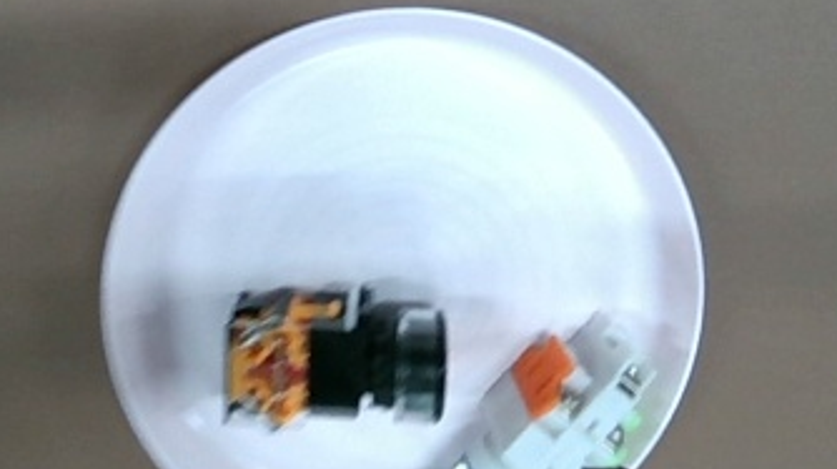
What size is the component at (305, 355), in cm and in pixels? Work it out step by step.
Real span ≈ 6.5 cm
Edges: (227, 358), (445, 352)
Apparent span = √((445 - 227)² + (358 - 352)²) = 218 px
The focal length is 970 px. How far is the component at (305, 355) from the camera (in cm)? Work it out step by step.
Distance = focal length × real span / apparent span = 970 × 6.5 / 218 = 28.9 cm
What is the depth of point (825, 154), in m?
0.311
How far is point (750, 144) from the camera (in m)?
0.311
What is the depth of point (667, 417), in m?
0.304
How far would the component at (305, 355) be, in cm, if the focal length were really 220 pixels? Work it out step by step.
Distance = focal length × real span / apparent span = 220 × 6.5 / 218 = 6.6 cm
